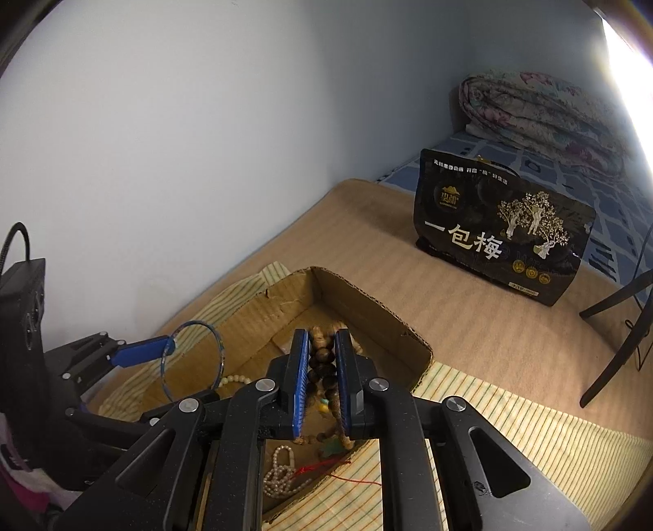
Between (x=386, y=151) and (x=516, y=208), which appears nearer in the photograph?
(x=516, y=208)

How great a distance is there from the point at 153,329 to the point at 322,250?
1.053 ft

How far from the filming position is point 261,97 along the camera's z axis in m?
0.317

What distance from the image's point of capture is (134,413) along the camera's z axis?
235 mm

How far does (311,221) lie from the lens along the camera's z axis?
45.0cm

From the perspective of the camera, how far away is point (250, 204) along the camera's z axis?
396mm

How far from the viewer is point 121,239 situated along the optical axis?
26.8cm

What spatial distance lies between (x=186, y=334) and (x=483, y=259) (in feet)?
1.367

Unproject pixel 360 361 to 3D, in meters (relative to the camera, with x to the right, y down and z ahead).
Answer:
(0.015, 0.035, 0.092)

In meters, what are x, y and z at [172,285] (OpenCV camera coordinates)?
(-0.240, 0.022, 0.352)

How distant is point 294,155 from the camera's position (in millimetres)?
410

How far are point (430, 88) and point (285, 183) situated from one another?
608 mm

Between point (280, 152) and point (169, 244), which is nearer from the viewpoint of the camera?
point (169, 244)

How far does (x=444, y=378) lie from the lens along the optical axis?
214mm

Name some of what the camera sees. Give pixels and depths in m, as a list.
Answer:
- tan mat [469,327]: 0.249 m

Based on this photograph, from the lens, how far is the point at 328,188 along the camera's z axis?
498mm

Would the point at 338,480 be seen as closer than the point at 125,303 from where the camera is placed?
Yes

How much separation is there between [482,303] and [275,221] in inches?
14.19
